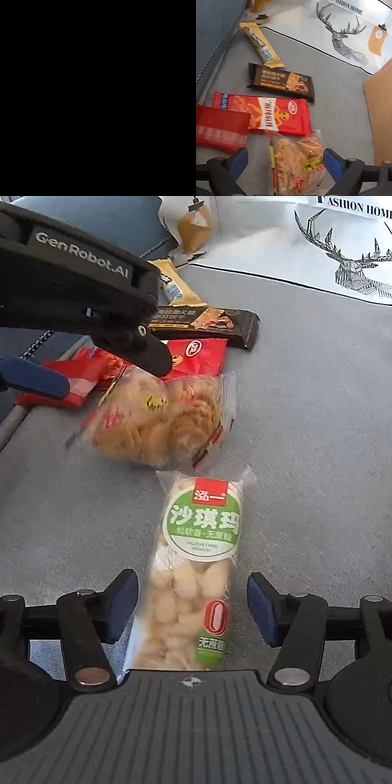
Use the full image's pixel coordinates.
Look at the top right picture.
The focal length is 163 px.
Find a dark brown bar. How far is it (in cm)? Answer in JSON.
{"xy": [281, 81], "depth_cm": 25.4}
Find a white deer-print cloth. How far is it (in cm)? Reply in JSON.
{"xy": [346, 31], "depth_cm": 45.3}
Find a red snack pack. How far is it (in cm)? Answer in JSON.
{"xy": [270, 114], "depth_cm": 22.4}
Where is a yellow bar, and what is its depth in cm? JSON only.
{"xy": [261, 45], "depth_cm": 26.7}
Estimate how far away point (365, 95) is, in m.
0.338
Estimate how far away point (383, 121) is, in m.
0.269
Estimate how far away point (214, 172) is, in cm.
8.1
